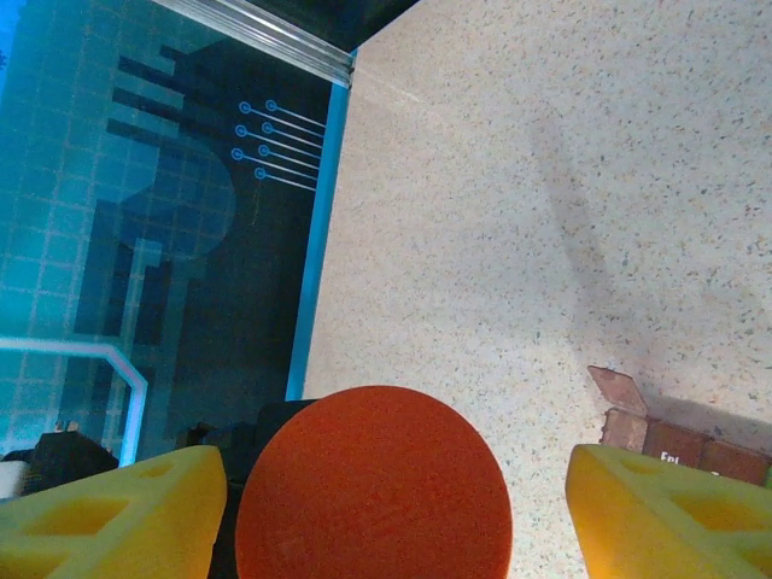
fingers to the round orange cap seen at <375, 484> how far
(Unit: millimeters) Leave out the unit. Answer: 10
